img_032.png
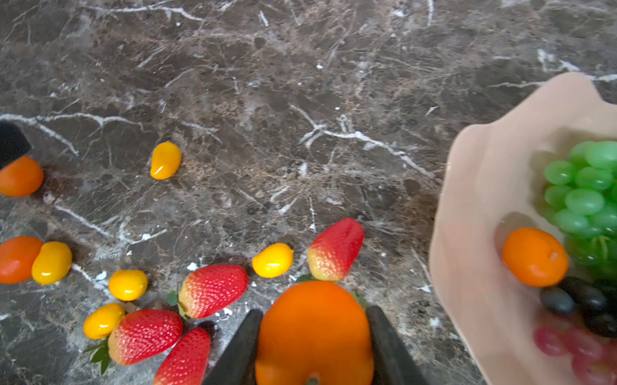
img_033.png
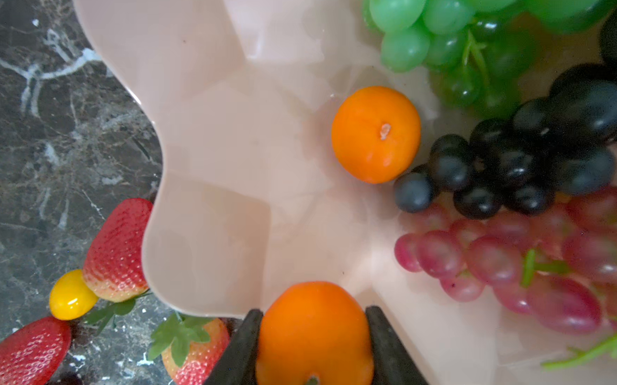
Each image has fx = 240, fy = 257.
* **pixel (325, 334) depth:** 7.5 centimeters.
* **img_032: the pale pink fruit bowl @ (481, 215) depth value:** 20.8 centimeters.
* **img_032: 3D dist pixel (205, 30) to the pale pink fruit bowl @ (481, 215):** 38.2 centimeters.
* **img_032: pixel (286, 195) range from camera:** 25.2 centimeters.
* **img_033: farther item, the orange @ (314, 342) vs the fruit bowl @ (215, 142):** The fruit bowl.
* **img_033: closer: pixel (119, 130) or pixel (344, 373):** Pixel (344, 373).
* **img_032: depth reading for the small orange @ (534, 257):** 18.3 centimeters.
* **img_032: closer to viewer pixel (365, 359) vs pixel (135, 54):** Pixel (365, 359).
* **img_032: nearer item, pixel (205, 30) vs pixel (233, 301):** Pixel (233, 301).
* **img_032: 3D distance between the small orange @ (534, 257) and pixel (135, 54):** 48.8 centimeters.
